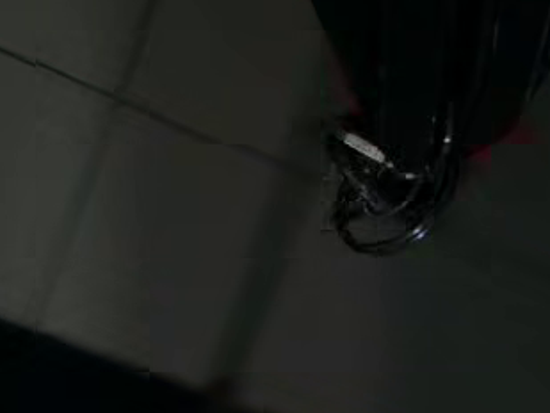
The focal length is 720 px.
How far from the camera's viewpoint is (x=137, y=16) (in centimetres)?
77.6

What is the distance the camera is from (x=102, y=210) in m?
0.74

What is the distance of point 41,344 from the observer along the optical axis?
2.460 ft

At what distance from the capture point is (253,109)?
0.73 metres

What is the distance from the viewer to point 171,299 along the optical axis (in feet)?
2.41

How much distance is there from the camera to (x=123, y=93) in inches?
30.04

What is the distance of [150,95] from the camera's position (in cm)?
75.7

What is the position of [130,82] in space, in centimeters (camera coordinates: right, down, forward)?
(-14.4, -12.5, 76.4)

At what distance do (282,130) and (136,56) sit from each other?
0.566 ft

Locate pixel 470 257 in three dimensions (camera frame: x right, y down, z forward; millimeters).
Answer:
(195, 51, 699)

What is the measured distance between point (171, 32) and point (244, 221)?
0.21 m

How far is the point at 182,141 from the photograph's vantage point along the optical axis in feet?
2.43

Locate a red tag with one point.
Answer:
(515, 137)
